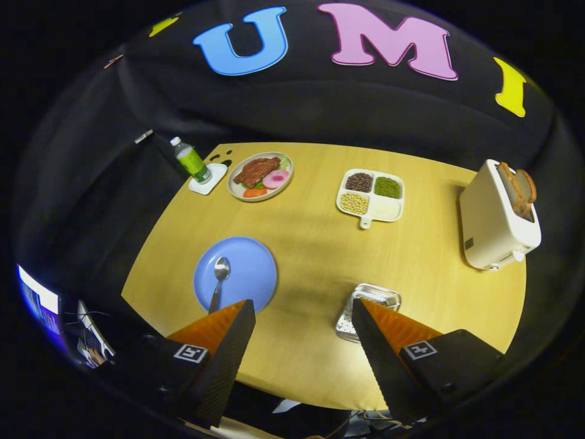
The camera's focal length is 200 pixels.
Input: The spot at pixel <445, 186> and the spot at pixel <206, 146>: which of them is farther from the lens?
(A) the spot at pixel <445, 186>
(B) the spot at pixel <206, 146>
Output: B
Input: Quick one: depth of the blue plate @ <251, 274>?
(A) 103.0 centimetres
(B) 65.0 centimetres
(C) 41.0 centimetres
(D) 25.9 centimetres
Output: C
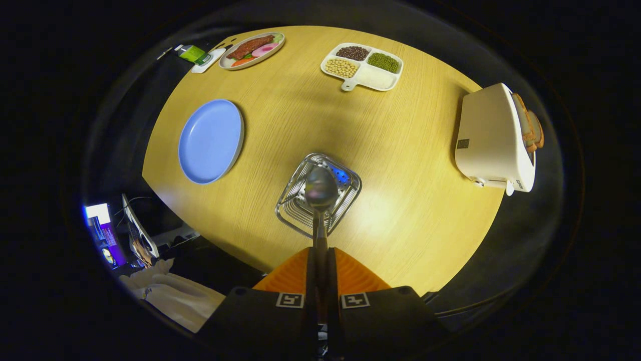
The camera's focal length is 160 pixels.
Input: The metal spoon @ <321, 189> and the blue plate @ <211, 141>: which of them is farther from the lens?
(A) the metal spoon
(B) the blue plate
Output: B
Input: Quick one: depth of the spot at pixel <391, 141>?
(A) 26.8 centimetres
(B) 48.1 centimetres
Output: A
